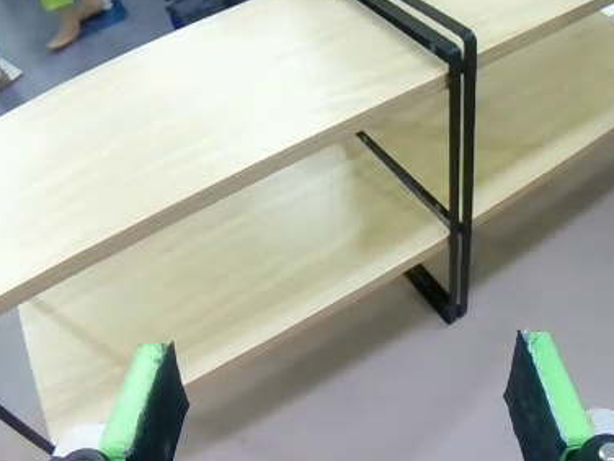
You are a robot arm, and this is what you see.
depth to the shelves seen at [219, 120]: 39.5cm.
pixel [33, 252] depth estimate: 35.0cm.
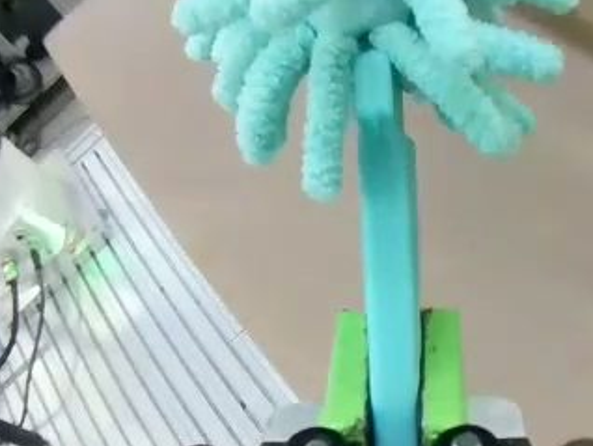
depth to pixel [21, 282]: 97.2cm.
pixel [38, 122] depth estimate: 235.8cm.
